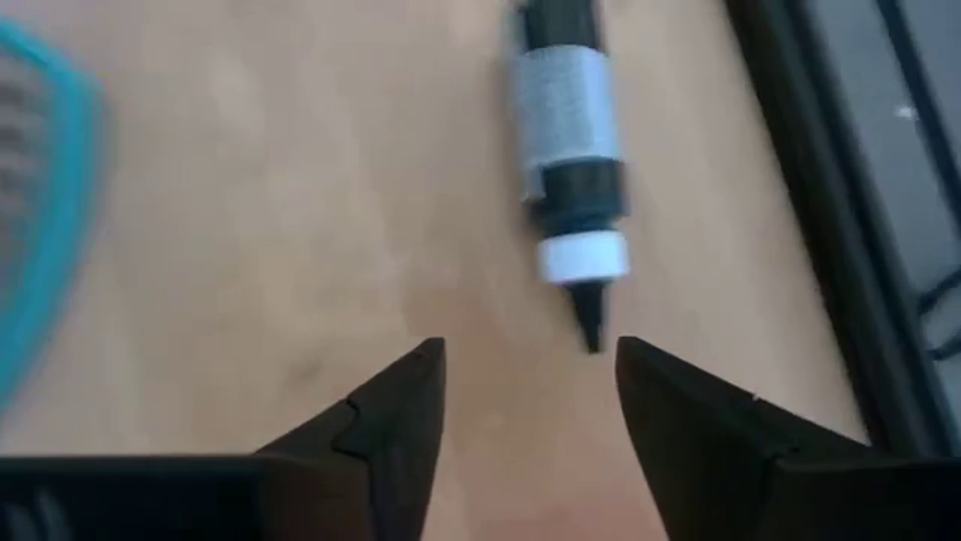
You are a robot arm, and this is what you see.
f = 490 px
Along the approach direction, how far must the gripper still advance to reach the white cap?
2.0 inches
In which direction and by how much should the end effector translate sideways to align with the grater?
left by 6.0 inches
Determine the axial distance between the fingertips and the grater.
2.8 inches
I'm trying to aim at the white cap — tell me the sideways and up/down shift.
right by 0.8 inches / up by 0.3 inches
